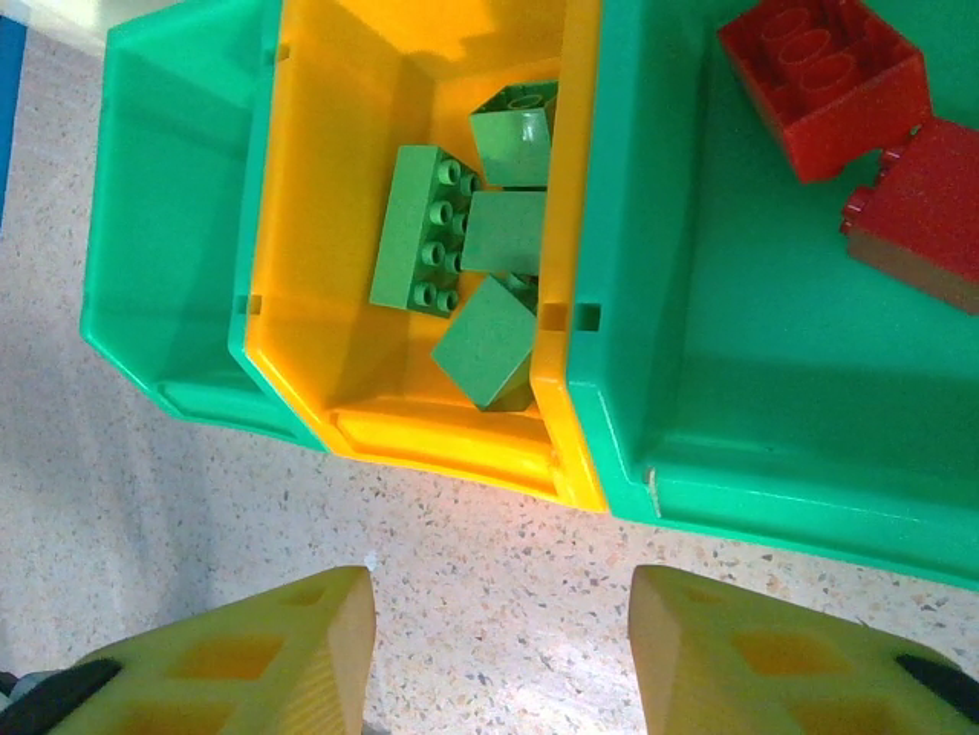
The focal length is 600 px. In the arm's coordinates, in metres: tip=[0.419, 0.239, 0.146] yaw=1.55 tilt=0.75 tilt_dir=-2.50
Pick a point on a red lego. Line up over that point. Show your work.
Red lego: at (834, 80)
Where the gripper would land: (661, 522)
Offset right in the picture ≈ 0.052 m
Offset up in the picture ≈ 0.117 m
Picture right, in the arm's axes = (cos(yaw), sin(yaw)) = (cos(1.55), sin(1.55)) = (0.021, 1.000)
Picture up, in the arm's axes = (-sin(yaw), cos(yaw)) = (-1.000, 0.021)
Move = offset right × picture right + offset up × picture up = 0.052 × (0.021, 1.000) + 0.117 × (-1.000, 0.021) = (-0.116, 0.054) m
New position = tip + move = (0.419, 0.239) + (-0.116, 0.054) = (0.303, 0.293) m
Distance to move = √((-0.116)² + 0.054²) = 0.128 m
Lined up to begin with (within 0.02 m)? 0.128 ≥ 0.02, so no
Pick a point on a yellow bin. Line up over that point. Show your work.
Yellow bin: at (375, 77)
Where the gripper would land: (661, 522)
Offset right in the picture ≈ -0.102 m
Offset up in the picture ≈ 0.167 m
Picture right, in the arm's axes = (cos(yaw), sin(yaw)) = (cos(1.55), sin(1.55)) = (0.021, 1.000)
Picture up, in the arm's axes = (-sin(yaw), cos(yaw)) = (-1.000, 0.021)
Move = offset right × picture right + offset up × picture up = -0.102 × (0.021, 1.000) + 0.167 × (-1.000, 0.021) = (-0.169, -0.098) m
New position = tip + move = (0.419, 0.239) + (-0.169, -0.098) = (0.250, 0.141) m
Distance to move = √((-0.169)² + (-0.098)²) = 0.195 m
Lined up to begin with (within 0.02 m)? 0.195 ≥ 0.02, so no
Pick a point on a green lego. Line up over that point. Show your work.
Green lego: at (419, 259)
Where the gripper would land: (661, 522)
Offset right in the picture ≈ -0.089 m
Offset up in the picture ≈ 0.093 m
Picture right, in the arm's axes = (cos(yaw), sin(yaw)) = (cos(1.55), sin(1.55)) = (0.021, 1.000)
Picture up, in the arm's axes = (-sin(yaw), cos(yaw)) = (-1.000, 0.021)
Move = offset right × picture right + offset up × picture up = -0.089 × (0.021, 1.000) + 0.093 × (-1.000, 0.021) = (-0.095, -0.087) m
New position = tip + move = (0.419, 0.239) + (-0.095, -0.087) = (0.324, 0.152) m
Distance to move = √((-0.095)² + (-0.087)²) = 0.129 m
Lined up to begin with (within 0.02 m)? 0.129 ≥ 0.02, so no
